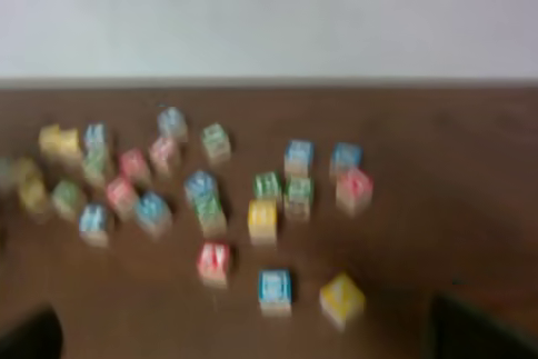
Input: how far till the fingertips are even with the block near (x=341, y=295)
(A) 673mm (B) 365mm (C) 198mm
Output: (C)
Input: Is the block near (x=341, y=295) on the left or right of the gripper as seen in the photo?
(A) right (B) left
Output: (A)
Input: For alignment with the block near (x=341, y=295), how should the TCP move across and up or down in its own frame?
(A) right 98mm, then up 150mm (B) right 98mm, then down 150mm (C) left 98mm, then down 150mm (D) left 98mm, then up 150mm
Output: (B)
